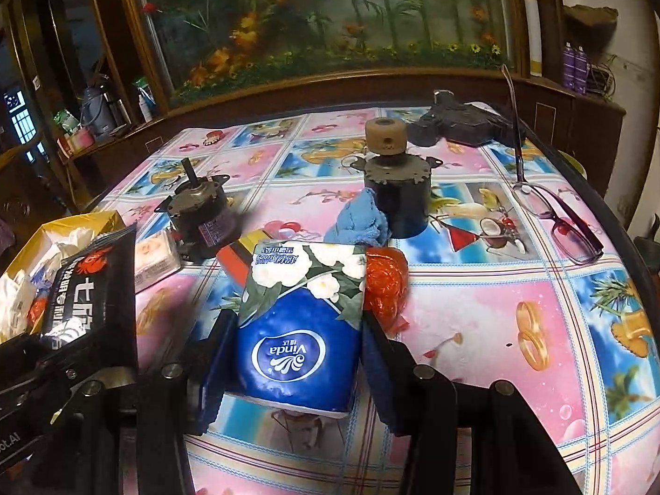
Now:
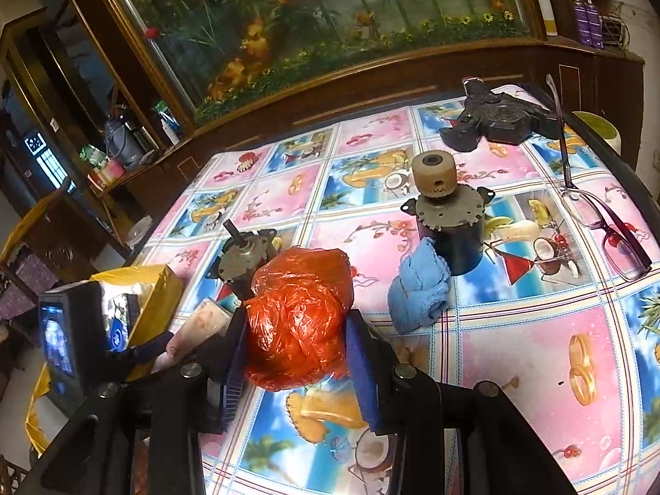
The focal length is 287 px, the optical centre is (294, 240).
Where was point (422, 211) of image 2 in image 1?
[370, 170]
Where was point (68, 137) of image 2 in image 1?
[47, 98]
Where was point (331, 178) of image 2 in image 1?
[290, 154]
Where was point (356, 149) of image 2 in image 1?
[320, 135]
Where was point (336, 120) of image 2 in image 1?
[306, 111]
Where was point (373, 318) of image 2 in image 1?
hidden
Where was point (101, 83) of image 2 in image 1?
[90, 51]
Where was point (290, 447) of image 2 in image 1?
hidden
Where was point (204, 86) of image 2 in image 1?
[187, 69]
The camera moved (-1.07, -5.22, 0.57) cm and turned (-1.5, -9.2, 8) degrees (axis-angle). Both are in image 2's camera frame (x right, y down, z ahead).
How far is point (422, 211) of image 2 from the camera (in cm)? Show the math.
Same point in image 1: (370, 170)
Lens distortion: too large to triangulate
Depth ≈ 20.6 cm
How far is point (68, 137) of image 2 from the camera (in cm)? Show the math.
Same point in image 1: (47, 98)
Lens distortion: too large to triangulate
Depth ≈ 155.6 cm
